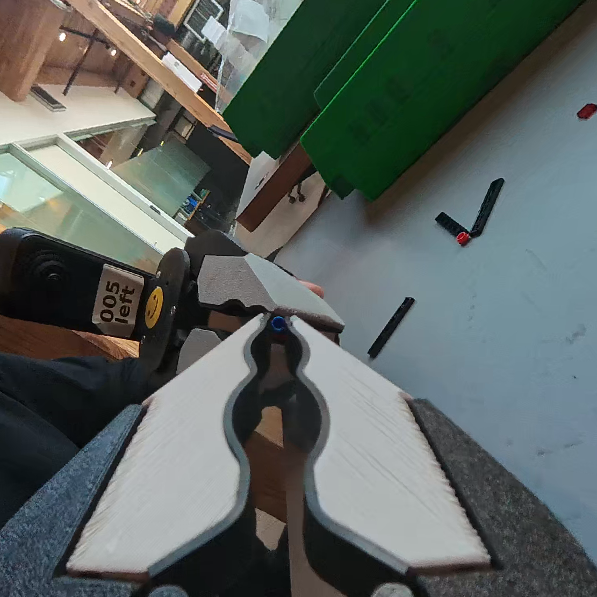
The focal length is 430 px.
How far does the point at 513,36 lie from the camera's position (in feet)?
1.335

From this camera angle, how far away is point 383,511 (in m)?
0.068

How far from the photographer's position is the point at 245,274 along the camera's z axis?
0.628 feet

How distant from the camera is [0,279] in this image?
0.205m

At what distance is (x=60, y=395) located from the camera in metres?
0.388

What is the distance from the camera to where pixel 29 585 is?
0.176ft

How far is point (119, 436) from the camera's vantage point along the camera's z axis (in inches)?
3.23

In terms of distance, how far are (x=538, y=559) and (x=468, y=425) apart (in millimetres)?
144

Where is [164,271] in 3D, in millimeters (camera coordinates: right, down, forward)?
(-80, -14, 258)

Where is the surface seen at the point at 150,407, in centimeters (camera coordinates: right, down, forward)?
(-3.3, 2.4, 9.0)

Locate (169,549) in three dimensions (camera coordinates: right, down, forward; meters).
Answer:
(-0.020, 0.038, 0.059)

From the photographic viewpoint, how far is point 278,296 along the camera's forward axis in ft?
0.558

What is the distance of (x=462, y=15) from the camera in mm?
396

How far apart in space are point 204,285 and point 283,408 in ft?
0.519
